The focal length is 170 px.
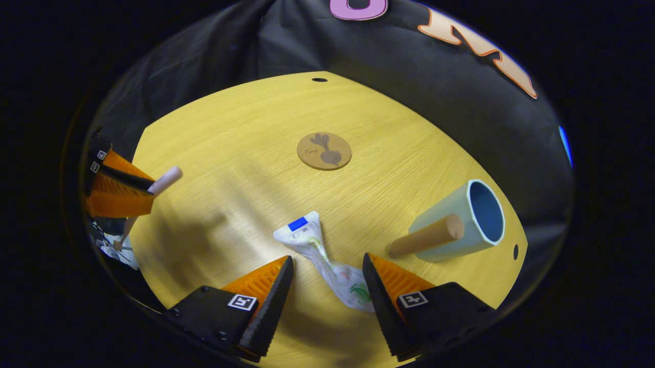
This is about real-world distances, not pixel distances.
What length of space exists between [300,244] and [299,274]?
0.035m

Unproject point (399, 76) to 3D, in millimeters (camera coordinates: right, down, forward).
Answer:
(206, -365, 329)

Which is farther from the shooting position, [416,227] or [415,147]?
[415,147]

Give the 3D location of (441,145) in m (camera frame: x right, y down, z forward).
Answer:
(0.257, -0.110, 0.294)

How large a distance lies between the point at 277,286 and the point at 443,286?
10.6 centimetres

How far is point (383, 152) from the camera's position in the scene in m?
0.241

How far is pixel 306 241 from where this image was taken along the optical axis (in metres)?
0.139

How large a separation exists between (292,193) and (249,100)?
0.301 meters

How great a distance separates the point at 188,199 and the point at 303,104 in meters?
0.288

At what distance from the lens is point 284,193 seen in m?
0.178

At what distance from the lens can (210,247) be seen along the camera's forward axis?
12.8 centimetres

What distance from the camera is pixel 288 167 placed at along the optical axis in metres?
0.199

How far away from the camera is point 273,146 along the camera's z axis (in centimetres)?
21.7

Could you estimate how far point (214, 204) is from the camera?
0.156m

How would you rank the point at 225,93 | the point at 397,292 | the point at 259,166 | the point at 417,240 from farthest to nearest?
the point at 225,93 > the point at 259,166 > the point at 417,240 > the point at 397,292

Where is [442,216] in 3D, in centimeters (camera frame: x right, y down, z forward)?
(10.4, 2.9, 12.1)

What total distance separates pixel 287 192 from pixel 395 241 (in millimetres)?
128

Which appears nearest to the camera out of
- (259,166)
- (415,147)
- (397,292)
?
(397,292)

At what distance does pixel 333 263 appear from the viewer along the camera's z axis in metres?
0.138

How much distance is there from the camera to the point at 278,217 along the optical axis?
0.530 feet

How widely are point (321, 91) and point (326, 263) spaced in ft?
1.365

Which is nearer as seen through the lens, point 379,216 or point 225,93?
point 379,216

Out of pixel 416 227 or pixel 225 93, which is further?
pixel 225 93
